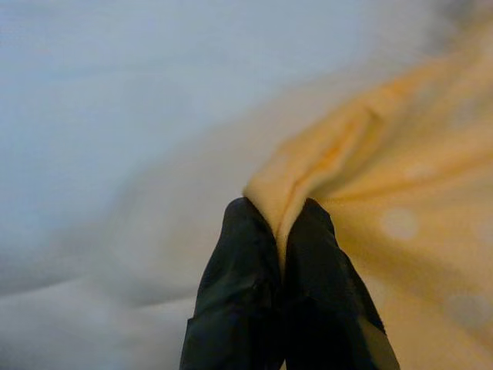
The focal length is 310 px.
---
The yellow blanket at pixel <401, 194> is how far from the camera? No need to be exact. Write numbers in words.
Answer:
eleven centimetres
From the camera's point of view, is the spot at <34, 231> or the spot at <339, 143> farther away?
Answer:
the spot at <34, 231>
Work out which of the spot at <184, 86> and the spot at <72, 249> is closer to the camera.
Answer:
the spot at <72, 249>
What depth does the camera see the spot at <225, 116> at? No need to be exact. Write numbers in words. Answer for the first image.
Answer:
sixteen centimetres
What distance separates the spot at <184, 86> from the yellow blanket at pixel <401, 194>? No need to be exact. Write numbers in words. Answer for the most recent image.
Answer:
twelve centimetres
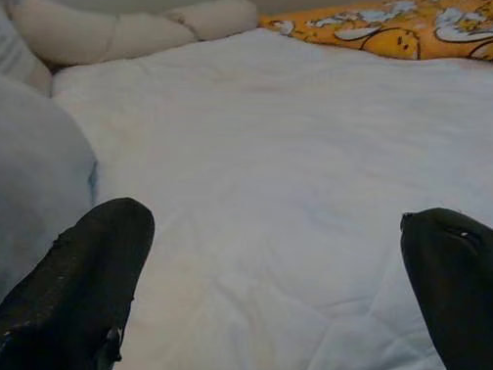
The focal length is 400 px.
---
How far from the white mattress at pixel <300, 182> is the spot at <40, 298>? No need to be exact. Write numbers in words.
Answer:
forty-seven centimetres
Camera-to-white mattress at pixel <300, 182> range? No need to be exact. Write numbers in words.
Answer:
fifty-two centimetres
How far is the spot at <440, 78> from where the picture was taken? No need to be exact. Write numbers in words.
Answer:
eighty centimetres
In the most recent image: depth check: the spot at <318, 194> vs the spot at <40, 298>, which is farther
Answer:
the spot at <318, 194>
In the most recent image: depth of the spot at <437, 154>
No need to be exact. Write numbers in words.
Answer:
fifty-five centimetres
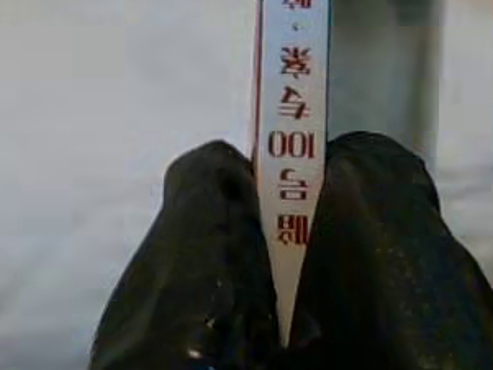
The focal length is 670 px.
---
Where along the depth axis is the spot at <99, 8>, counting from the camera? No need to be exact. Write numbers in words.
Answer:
forty-nine centimetres
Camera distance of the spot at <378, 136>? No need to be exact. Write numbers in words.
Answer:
eight centimetres
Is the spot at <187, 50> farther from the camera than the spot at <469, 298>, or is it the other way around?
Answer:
the spot at <187, 50>
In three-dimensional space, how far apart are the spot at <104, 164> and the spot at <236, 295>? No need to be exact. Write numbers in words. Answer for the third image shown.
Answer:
thirty-one centimetres
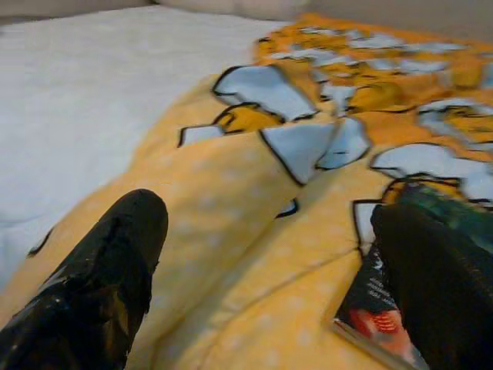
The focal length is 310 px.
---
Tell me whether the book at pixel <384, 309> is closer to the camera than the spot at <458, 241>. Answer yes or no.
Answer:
no
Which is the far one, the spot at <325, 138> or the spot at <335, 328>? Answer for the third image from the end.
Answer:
the spot at <325, 138>
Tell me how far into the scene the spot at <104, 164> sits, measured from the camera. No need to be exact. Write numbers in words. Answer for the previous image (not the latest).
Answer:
thirty-seven centimetres
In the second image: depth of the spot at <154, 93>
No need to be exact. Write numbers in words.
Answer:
ninety centimetres
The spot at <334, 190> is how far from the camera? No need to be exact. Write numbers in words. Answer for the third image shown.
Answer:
eight centimetres
